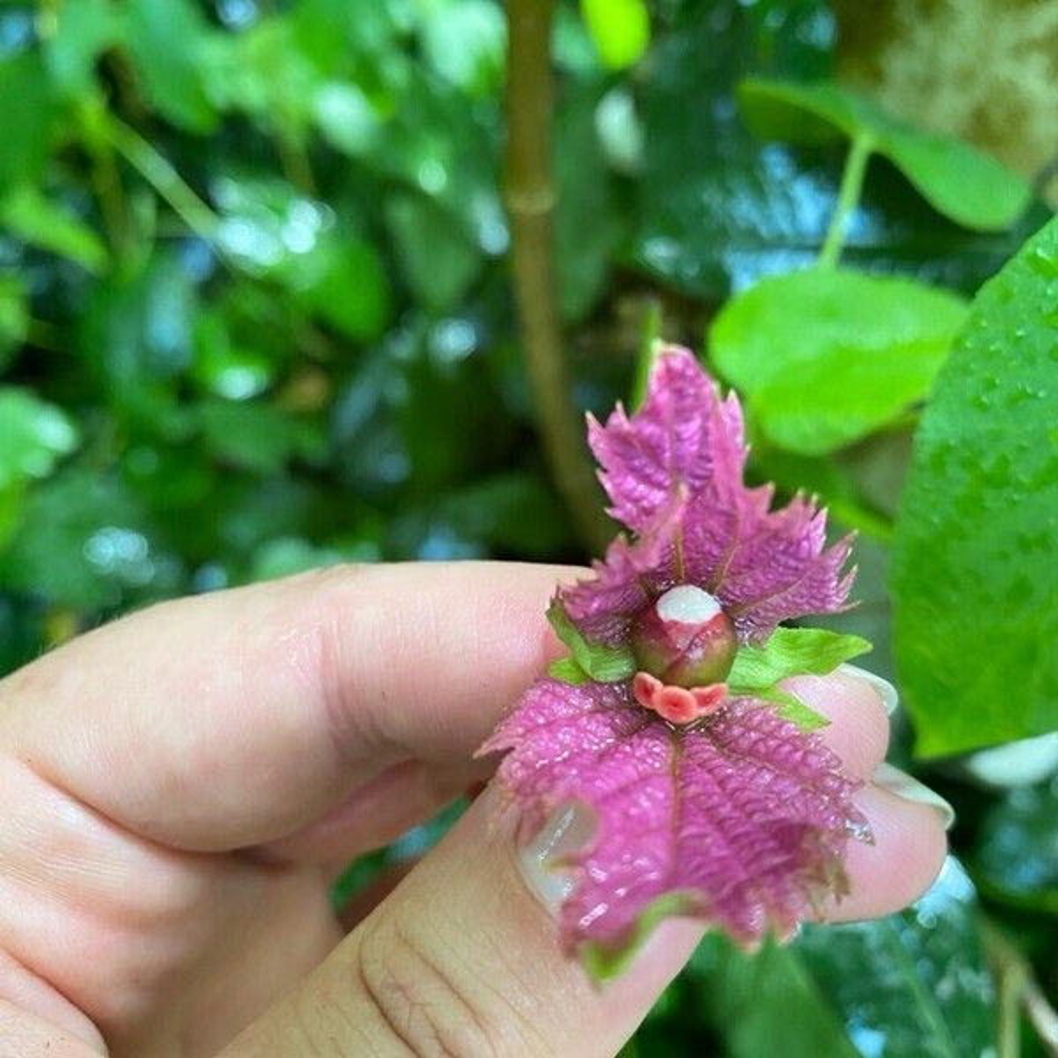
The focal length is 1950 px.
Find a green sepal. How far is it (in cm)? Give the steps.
Position in the image: (789, 663)
Edges: (730, 693), (864, 639)
Apparent size = √((864 − 730)² + (693 − 639)²) = 144 px
Real size ≈ 1.4 cm
Distance from the camera = focal length × real size / apparent size = 1950 × 1.4 / 144 = 19.0 cm
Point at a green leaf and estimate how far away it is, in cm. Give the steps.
Position in the image: (891, 138)
Edges: (743, 81), (1025, 205)
Apparent size = √((1025 − 743)² + (205 − 81)²) = 308 px
Real size ≈ 4.3 cm
Distance from the camera = focal length × real size / apparent size = 1950 × 4.3 / 308 = 27.2 cm
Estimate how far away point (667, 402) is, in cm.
17.0
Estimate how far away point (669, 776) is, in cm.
17.4
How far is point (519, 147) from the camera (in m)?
0.29
